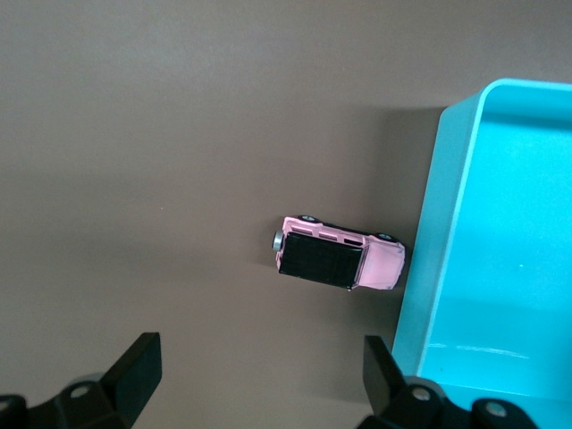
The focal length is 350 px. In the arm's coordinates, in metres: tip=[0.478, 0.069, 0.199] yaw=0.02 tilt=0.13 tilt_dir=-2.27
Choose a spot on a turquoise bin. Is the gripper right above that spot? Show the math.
Turquoise bin: at (485, 326)
Spot straight below the gripper: (288, 246)
Offset right in the picture ≈ 0.206 m
Offset up in the picture ≈ -0.103 m
Picture right, in the arm's axes = (cos(yaw), sin(yaw)) = (cos(0.02), sin(0.02)) = (1.000, 0.020)
Picture up, in the arm's axes = (-sin(yaw), cos(yaw)) = (-0.020, 1.000)
Move = offset right × picture right + offset up × picture up = 0.206 × (1.000, 0.020) + (-0.103) × (-0.020, 1.000) = (0.208, -0.099) m
Goal = tip + move = (0.478, 0.069) + (0.208, -0.099) = (0.686, -0.030) m
Length of the move = √(0.208² + (-0.099)²) = 0.230 m
Lined up (within 0.02 m)? 0.230 ≥ 0.02, so no
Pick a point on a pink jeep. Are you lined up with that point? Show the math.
Pink jeep: at (316, 250)
Spot straight below the gripper: (288, 246)
Offset right in the picture ≈ 0.025 m
Offset up in the picture ≈ -0.003 m
Picture right, in the arm's axes = (cos(yaw), sin(yaw)) = (cos(0.02), sin(0.02)) = (1.000, 0.020)
Picture up, in the arm's axes = (-sin(yaw), cos(yaw)) = (-0.020, 1.000)
Move = offset right × picture right + offset up × picture up = 0.025 × (1.000, 0.020) + (-0.003) × (-0.020, 1.000) = (0.025, -0.003) m
Goal = tip + move = (0.478, 0.069) + (0.025, -0.003) = (0.503, 0.066) m
Length of the move = √(0.025² + (-0.003)²) = 0.025 m
Lined up (within 0.02 m)? 0.025 ≥ 0.02, so no
